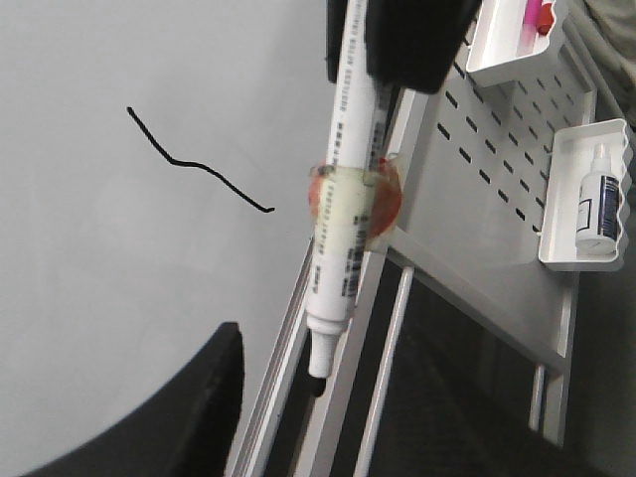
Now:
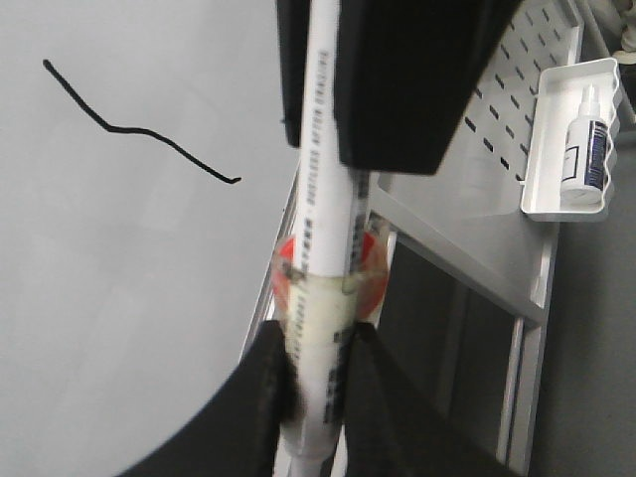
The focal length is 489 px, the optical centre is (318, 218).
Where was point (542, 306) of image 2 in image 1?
[563, 355]
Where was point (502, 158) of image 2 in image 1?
[517, 209]
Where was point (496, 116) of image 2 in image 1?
[510, 170]
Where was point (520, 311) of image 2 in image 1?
[540, 358]
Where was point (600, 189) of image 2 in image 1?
[614, 239]
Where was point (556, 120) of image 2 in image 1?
[570, 176]
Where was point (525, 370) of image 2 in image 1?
[547, 419]
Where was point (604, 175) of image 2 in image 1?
[617, 226]
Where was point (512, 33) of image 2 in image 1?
[524, 97]
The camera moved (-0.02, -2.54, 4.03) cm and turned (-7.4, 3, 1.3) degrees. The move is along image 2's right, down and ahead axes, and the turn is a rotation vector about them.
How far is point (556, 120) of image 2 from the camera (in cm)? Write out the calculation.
In image 1: (570, 176)
Lens distortion: small
With the camera's turn undone = (570, 176) rotated by (7.4, -3, -1.3) degrees = (541, 108)
Shift in x = 541 - 556 = -15 px
Pixels from centre = 541 - 318 = 223 px
Depth = (focal length * move right - pixels from centre * move ahead) / shift = (489 * (-0.02) - 223 * 4.03) / (-15) = (-9.78 - 898.69) / (-15) = -908.47 / (-15) = 60.6 cm
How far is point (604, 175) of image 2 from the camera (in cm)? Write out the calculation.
In image 1: (617, 226)
Lens distortion: small
With the camera's turn undone = (617, 226) rotated by (7.4, -3, -1.3) degrees = (584, 157)
Shift in x = 584 - 604 = -20 px
Pixels from centre = 584 - 318 = 266 px
Depth = (focal length * move right - pixels from centre * move ahead) / shift = (489 * (-0.02) - 266 * 4.03) / (-20) = (-9.78 - 1071.98) / (-20) = -1081.76 / (-20) = 54.1 cm
